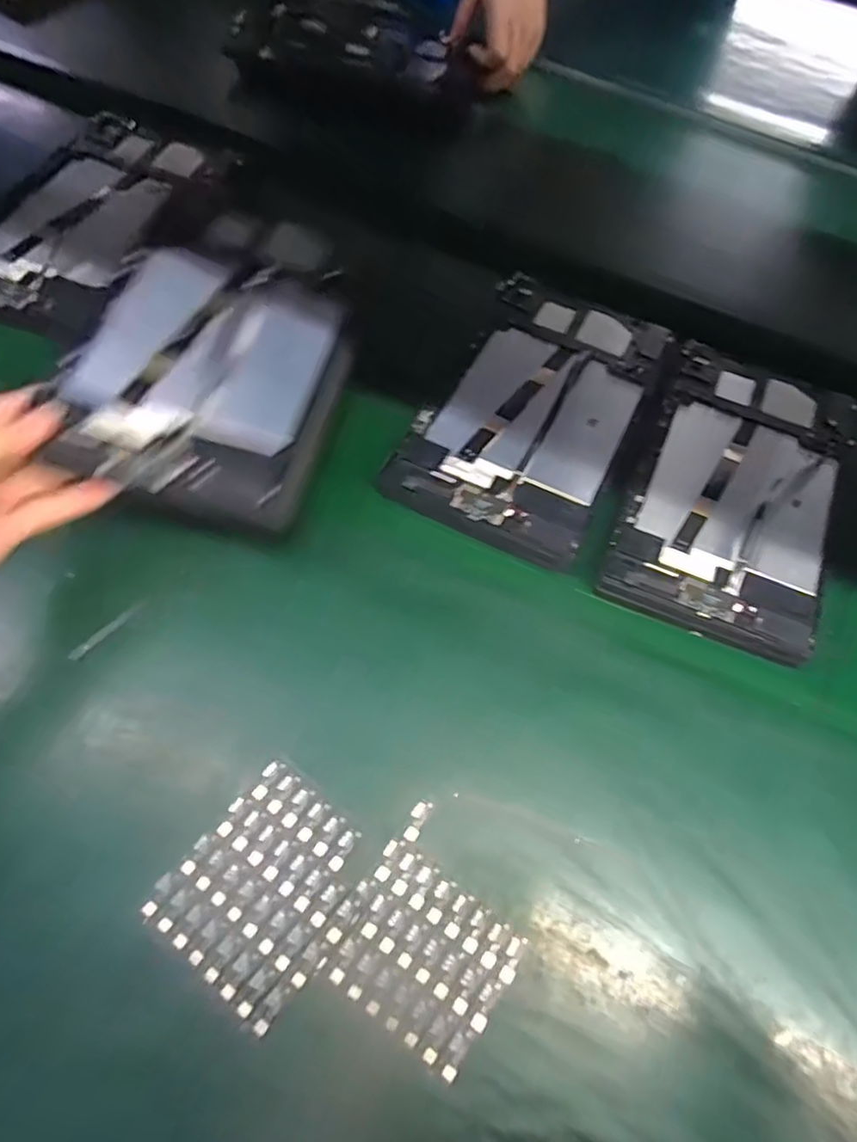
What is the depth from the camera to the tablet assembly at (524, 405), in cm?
50.0
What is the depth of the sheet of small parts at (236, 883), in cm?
35.3
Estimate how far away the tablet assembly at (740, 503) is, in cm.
48.0
